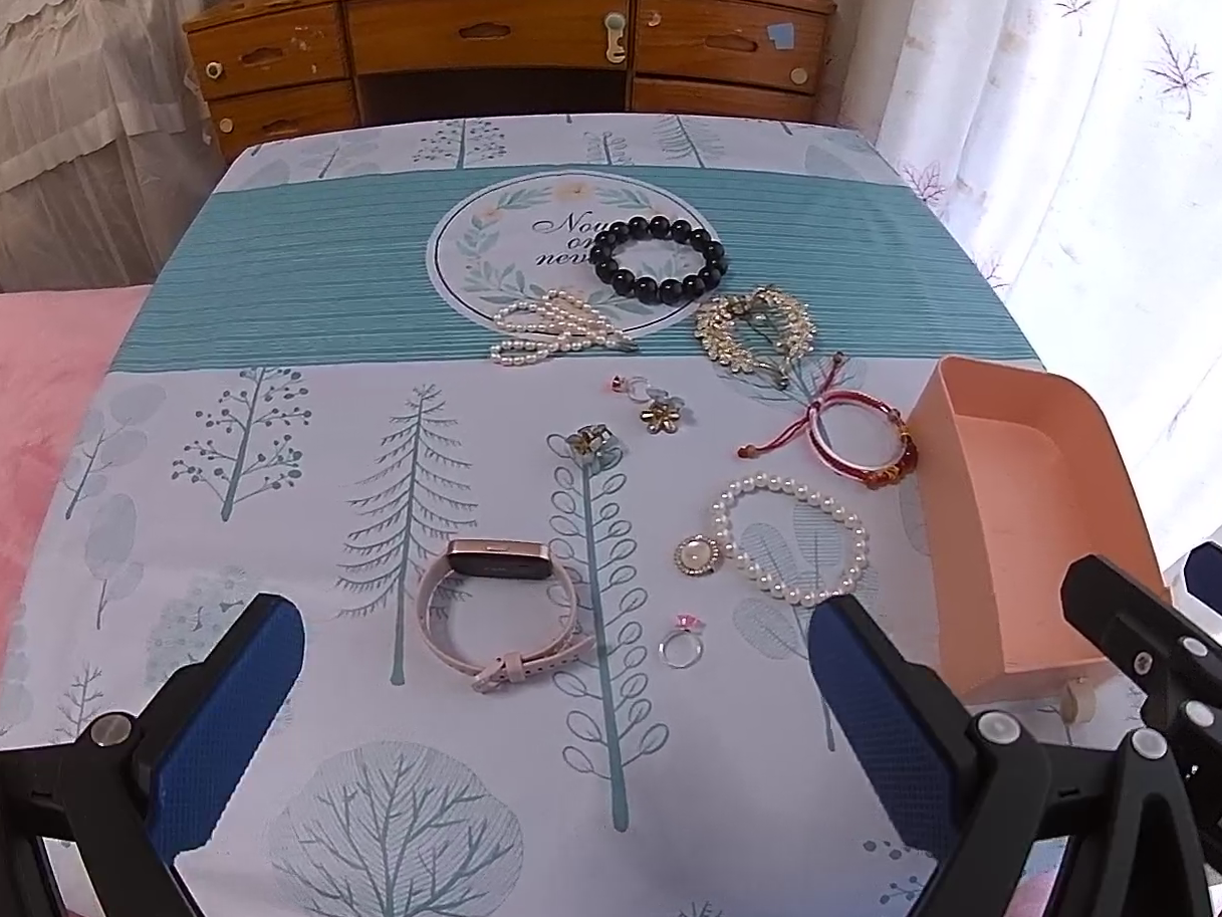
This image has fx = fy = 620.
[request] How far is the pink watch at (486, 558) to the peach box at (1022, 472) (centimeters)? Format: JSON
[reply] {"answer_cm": 31.1}
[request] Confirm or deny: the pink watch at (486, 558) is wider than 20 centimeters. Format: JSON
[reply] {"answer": false}
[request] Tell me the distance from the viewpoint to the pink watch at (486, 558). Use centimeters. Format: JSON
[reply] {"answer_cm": 25.5}
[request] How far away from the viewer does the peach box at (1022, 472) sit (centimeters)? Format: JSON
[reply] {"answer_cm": 29.1}
